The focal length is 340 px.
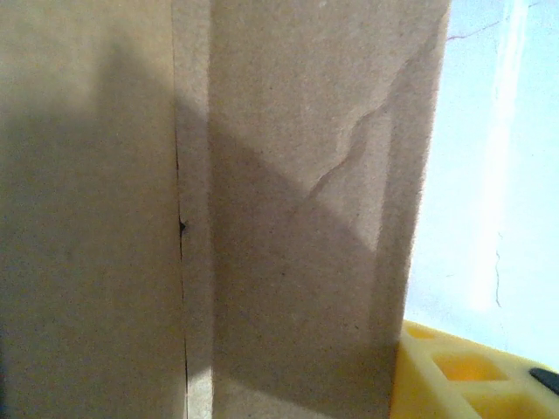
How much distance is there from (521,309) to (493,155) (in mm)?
105

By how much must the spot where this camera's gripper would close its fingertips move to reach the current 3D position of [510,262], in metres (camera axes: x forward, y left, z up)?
(0.126, -0.147, 0.000)

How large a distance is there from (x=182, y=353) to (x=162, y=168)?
45 millimetres

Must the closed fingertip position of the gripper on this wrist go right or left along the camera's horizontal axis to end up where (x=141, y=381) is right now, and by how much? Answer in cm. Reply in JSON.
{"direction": "left", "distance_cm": 2.7}

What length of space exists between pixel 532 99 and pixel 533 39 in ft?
0.107

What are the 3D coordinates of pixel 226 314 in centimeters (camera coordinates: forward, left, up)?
(7.8, 1.2, -2.4)

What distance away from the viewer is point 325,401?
0.080 metres

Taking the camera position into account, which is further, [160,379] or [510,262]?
[510,262]

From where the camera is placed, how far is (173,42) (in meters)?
0.064

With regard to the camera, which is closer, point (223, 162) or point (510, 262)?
point (223, 162)

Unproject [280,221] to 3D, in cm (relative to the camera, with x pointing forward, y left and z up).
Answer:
(7.1, 0.0, -0.3)

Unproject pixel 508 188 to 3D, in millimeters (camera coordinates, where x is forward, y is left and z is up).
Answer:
(210, -141, 13)

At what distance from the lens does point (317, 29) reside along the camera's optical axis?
0.061 metres

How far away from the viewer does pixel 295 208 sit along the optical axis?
0.070 meters

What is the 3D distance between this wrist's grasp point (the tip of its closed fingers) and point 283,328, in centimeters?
1.8

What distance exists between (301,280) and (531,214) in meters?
0.205

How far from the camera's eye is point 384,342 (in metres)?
0.075

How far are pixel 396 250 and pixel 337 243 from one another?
0.012 meters

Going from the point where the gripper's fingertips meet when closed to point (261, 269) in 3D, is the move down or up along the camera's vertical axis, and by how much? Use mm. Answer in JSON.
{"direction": "up", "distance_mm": 22}

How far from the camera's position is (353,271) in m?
0.072

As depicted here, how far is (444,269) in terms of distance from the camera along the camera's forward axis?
0.743 ft

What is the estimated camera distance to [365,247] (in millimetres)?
70

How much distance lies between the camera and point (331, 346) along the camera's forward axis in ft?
0.251
